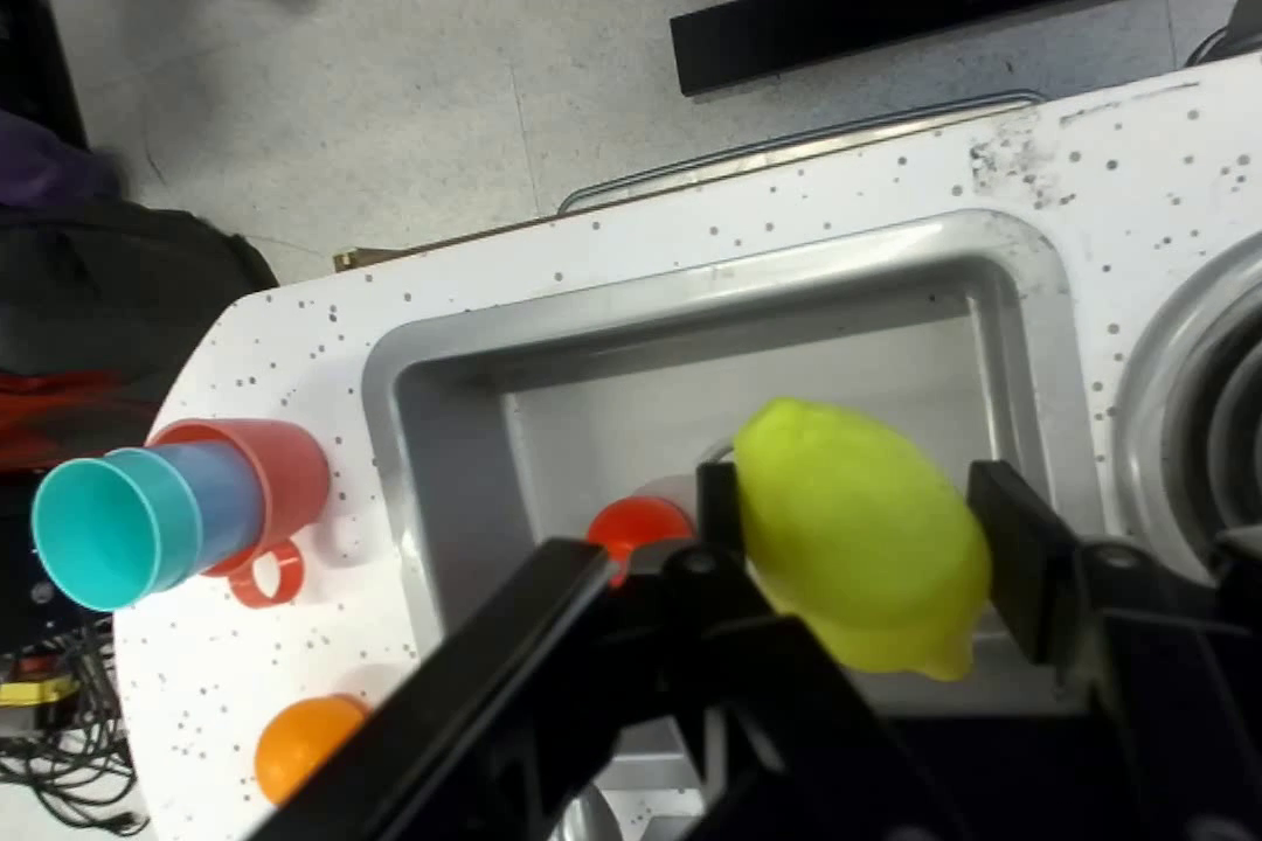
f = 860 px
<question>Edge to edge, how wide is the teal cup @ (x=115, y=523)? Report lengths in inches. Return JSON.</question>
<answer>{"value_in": 2}</answer>
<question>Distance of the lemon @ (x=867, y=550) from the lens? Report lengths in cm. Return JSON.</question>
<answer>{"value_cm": 14}</answer>
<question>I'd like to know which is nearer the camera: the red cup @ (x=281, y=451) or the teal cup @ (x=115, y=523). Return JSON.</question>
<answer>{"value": "teal cup"}</answer>
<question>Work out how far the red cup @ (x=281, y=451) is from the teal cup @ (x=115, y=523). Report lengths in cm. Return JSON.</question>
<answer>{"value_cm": 6}</answer>
